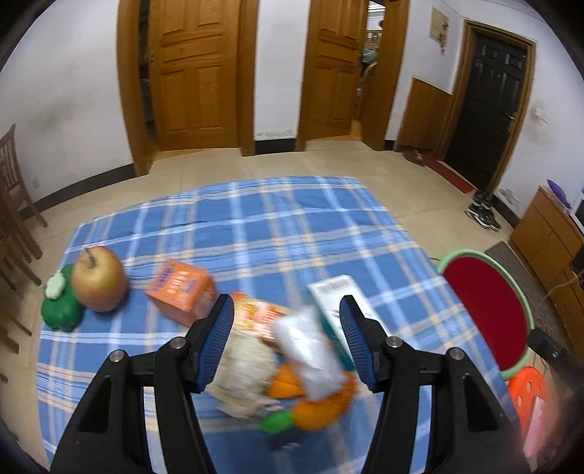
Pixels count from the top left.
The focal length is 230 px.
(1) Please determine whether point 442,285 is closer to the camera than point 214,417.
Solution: nope
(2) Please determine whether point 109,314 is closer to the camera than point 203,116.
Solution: yep
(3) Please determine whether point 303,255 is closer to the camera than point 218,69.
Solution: yep
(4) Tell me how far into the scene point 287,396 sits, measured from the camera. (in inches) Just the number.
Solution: 5.6
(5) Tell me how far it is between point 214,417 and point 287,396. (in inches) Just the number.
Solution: 2.6
